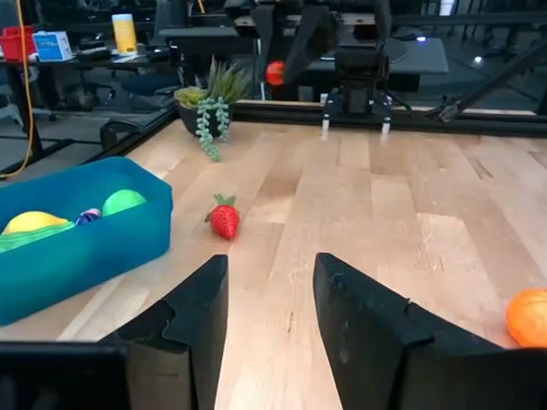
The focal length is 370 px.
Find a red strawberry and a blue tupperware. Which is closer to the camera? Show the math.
Red strawberry: pixel (222, 216), depth ≈ 37.9 cm
Blue tupperware: pixel (38, 273), depth ≈ 28.8 cm
Depths: 28.8 < 37.9
Answer: blue tupperware
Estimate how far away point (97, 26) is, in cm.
346.8
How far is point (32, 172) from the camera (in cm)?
258.6
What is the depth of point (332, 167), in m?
0.527
